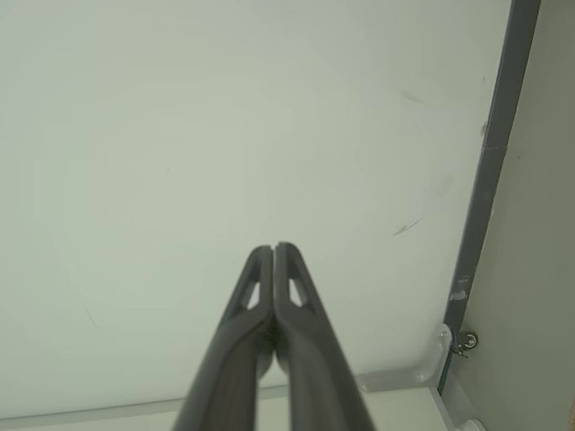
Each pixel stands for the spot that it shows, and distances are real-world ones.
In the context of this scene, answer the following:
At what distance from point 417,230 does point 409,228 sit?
2.0cm

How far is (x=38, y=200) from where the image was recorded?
62.8cm

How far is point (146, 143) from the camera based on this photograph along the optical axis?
0.613 meters

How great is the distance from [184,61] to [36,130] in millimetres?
245

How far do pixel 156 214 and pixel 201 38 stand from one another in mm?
291

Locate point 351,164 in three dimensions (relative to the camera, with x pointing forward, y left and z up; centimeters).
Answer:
(69.2, -10.6, 8.4)

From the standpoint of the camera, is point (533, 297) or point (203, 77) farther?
point (533, 297)

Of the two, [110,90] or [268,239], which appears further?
[268,239]

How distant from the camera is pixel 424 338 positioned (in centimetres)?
97.0

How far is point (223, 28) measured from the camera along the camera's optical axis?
549 millimetres

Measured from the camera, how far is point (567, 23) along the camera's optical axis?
0.564m

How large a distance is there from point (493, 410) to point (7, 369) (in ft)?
3.465

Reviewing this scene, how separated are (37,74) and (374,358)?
0.902 meters

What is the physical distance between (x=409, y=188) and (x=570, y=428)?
0.422 meters

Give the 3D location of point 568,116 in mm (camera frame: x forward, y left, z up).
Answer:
(583, -384, 136)

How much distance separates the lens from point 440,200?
761 mm

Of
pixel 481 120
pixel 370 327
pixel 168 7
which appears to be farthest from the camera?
pixel 370 327

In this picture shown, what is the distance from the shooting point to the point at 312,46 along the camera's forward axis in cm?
58.3

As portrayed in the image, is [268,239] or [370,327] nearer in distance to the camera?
[268,239]

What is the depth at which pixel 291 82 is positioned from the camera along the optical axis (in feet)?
1.981

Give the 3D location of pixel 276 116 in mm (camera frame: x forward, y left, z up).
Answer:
(627, 17, 151)

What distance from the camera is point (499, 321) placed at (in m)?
0.800

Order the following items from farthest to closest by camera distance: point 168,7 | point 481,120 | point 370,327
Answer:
point 370,327
point 481,120
point 168,7
